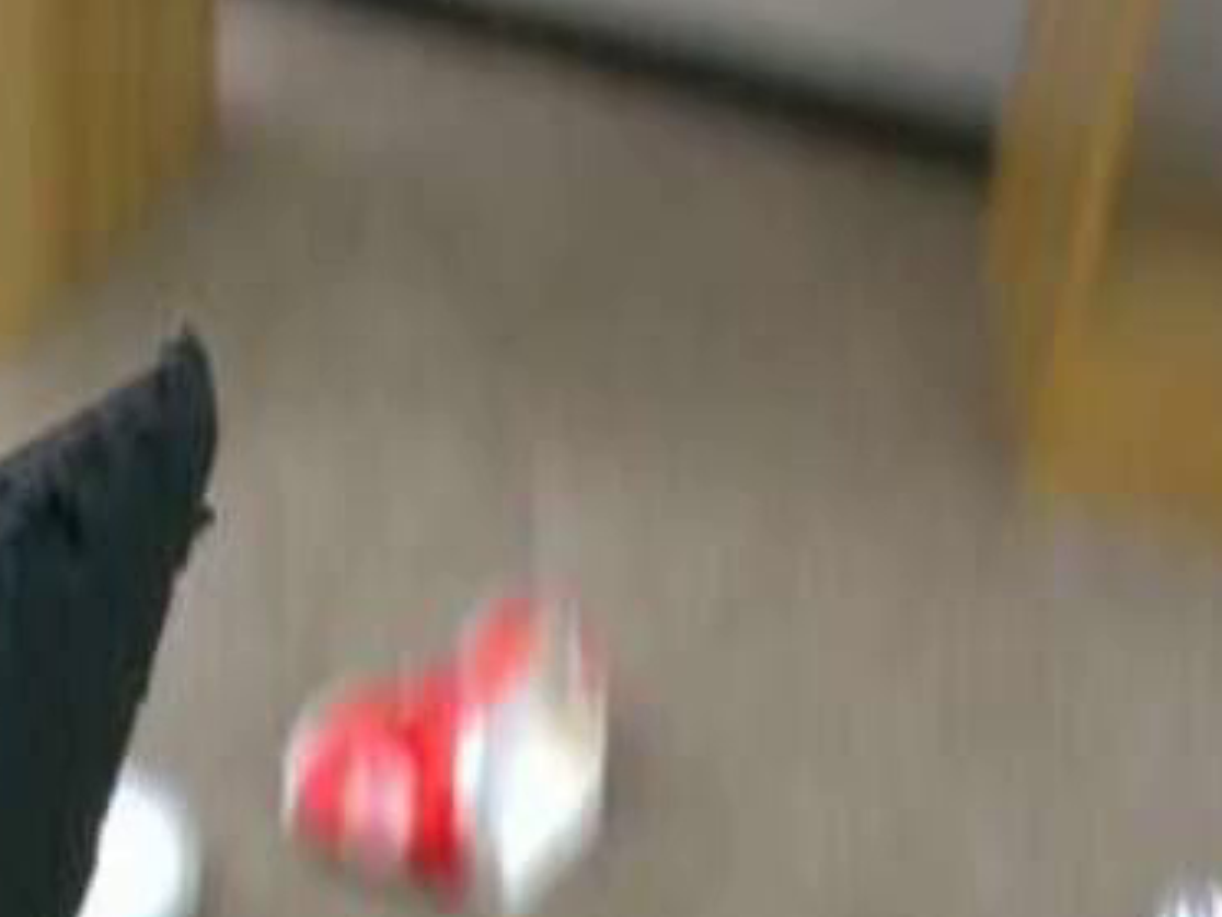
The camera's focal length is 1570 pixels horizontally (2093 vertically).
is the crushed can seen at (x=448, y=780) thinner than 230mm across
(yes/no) yes
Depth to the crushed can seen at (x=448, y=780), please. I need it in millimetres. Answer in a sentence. The crushed can seen at (x=448, y=780) lies at roughly 680mm from the camera.
